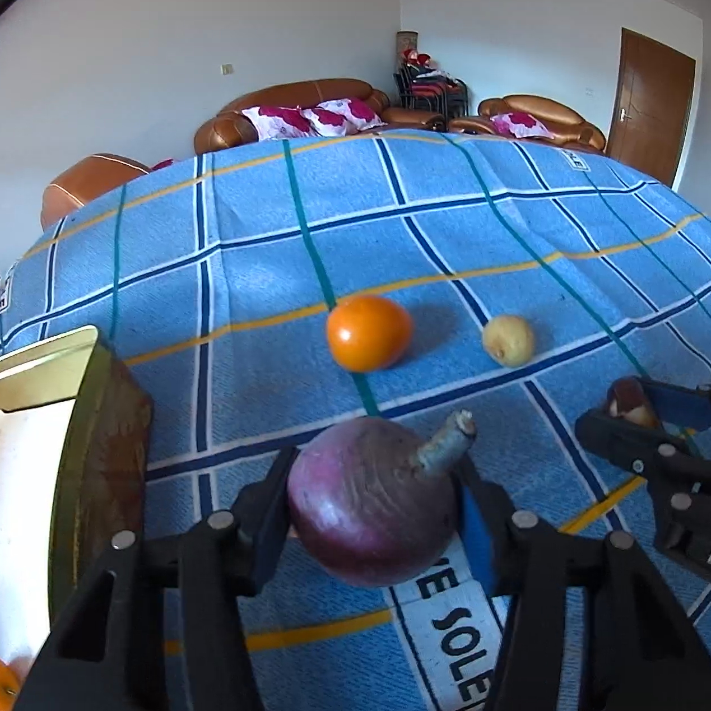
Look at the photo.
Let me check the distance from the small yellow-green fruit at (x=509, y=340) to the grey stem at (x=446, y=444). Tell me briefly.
I get 8.9 cm.

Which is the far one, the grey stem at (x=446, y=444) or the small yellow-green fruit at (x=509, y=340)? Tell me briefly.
That's the small yellow-green fruit.

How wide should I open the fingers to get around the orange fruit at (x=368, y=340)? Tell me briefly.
Somewhere near 4.0 cm.

